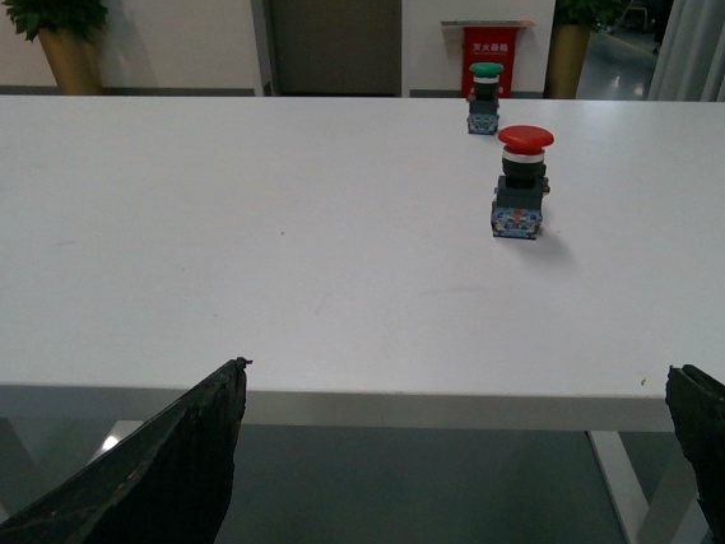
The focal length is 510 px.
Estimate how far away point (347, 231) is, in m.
0.386
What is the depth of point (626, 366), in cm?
25.9
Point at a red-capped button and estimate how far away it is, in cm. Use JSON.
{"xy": [523, 139], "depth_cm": 33.5}
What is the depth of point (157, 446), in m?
0.071
